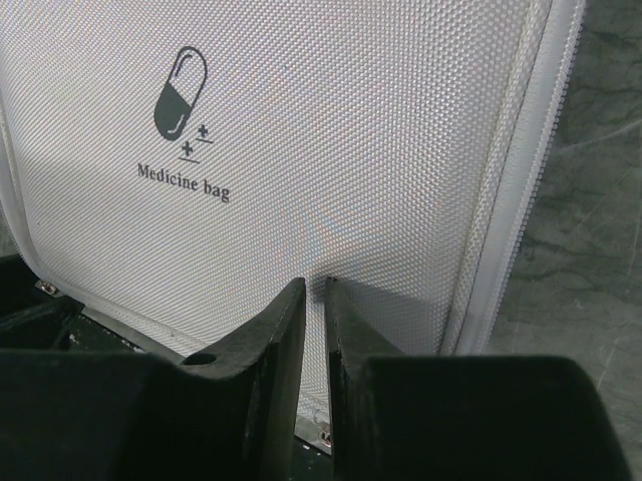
From the viewpoint of this photo, the spot at column 208, row 162 is 157 millimetres away.
The depth of the spot at column 261, row 38 is 132 millimetres.
In this image, the depth of the spot at column 608, row 226 is roughly 177 millimetres.
